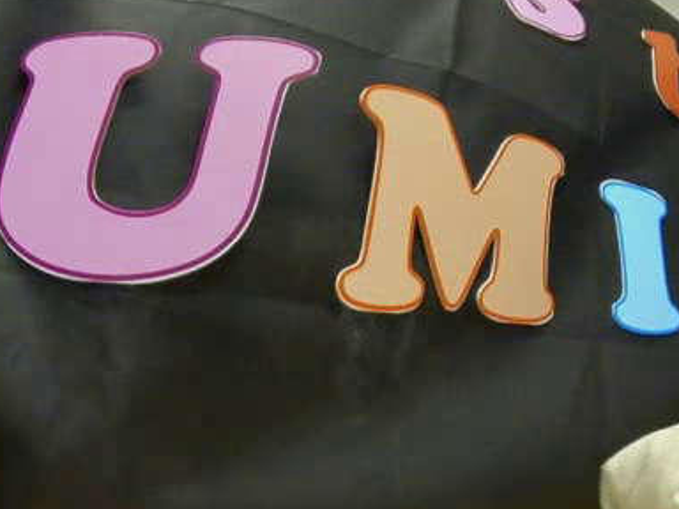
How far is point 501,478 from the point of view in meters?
0.574

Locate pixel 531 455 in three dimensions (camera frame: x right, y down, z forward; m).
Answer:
(0.223, 0.263, 0.592)

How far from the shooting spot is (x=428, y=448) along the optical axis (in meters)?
0.559

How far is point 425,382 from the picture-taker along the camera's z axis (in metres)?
0.572

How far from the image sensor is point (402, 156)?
604 millimetres

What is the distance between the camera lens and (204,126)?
1.726 ft

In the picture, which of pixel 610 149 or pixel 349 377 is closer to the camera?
pixel 349 377

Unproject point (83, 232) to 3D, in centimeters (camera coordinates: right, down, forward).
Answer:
(-22.9, -3.5, 47.5)

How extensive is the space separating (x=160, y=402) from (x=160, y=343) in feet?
0.198

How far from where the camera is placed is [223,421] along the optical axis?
503 millimetres

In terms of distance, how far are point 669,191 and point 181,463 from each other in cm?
80.2

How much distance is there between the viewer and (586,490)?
0.610 metres

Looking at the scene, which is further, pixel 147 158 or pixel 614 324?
pixel 614 324

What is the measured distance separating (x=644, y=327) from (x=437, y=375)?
1.118 ft

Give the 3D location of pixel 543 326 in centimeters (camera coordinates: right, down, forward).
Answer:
(24.3, 9.2, 63.9)

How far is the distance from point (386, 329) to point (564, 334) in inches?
9.52

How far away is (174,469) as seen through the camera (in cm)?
48.4

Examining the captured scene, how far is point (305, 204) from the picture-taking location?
0.552m

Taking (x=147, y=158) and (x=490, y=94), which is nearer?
(x=147, y=158)

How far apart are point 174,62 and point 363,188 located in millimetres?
252

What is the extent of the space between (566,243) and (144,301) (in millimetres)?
506
